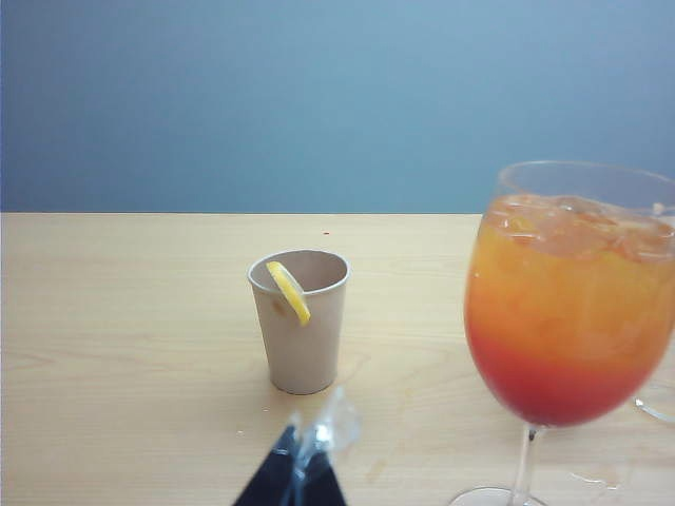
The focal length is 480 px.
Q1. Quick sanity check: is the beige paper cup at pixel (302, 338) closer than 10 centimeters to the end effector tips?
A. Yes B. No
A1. B

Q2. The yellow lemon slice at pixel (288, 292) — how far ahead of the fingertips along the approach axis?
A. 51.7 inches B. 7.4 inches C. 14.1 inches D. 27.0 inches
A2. B

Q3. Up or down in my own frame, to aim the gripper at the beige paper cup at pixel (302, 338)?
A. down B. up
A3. A

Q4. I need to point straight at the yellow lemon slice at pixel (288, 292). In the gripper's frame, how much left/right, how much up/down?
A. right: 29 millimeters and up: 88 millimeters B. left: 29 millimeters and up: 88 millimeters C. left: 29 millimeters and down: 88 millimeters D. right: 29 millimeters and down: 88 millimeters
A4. C

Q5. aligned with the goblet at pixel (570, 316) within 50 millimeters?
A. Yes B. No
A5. B

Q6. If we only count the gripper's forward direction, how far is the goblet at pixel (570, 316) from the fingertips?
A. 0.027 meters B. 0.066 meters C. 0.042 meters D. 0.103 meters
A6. B

